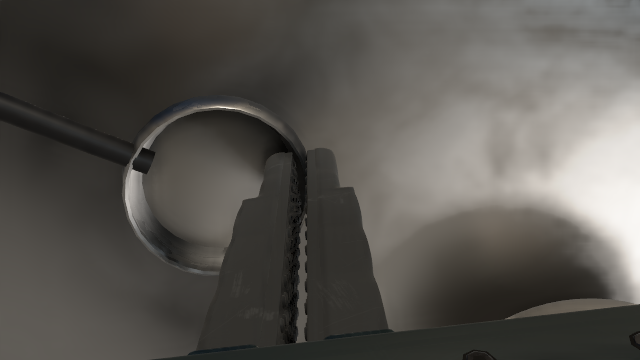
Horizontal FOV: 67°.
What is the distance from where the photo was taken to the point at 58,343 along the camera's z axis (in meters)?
0.338

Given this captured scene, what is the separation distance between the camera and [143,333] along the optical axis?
0.337 m

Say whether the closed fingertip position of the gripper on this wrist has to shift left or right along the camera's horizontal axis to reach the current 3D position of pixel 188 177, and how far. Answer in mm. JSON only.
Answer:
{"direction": "left", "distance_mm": 50}

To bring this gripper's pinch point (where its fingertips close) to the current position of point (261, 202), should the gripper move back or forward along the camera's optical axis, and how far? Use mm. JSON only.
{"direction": "back", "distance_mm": 51}

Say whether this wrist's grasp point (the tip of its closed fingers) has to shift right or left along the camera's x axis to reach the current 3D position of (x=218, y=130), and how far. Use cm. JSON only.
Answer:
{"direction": "left", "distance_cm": 3.6}

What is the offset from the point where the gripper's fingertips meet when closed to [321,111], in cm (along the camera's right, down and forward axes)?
(0.8, -3.9, 7.9)

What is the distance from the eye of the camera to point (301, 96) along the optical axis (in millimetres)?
283

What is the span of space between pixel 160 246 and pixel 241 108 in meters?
0.073

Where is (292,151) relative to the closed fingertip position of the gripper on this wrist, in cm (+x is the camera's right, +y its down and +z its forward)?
(-0.5, -1.1, 0.6)

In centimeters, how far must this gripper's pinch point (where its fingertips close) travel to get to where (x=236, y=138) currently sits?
3.4

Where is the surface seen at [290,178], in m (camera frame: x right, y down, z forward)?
(-0.011, -0.001, 0.176)

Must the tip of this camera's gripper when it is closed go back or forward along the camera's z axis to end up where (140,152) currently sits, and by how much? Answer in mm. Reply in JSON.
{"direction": "back", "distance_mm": 19}

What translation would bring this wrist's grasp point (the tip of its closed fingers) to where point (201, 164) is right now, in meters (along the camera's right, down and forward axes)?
(-0.044, -0.005, 0.003)

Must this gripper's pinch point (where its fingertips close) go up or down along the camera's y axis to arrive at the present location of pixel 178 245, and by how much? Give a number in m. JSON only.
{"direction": "down", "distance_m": 0.031}

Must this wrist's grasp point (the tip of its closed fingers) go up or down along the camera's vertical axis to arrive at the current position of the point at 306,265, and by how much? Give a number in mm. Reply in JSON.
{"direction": "down", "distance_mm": 23}

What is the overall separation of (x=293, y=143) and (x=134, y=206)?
7.3 centimetres

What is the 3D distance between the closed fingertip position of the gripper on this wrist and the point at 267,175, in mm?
29

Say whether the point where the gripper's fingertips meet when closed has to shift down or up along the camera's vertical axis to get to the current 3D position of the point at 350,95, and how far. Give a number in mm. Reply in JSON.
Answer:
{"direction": "up", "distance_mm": 48}

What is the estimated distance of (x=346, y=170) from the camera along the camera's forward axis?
300 mm

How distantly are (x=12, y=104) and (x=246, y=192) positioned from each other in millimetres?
95
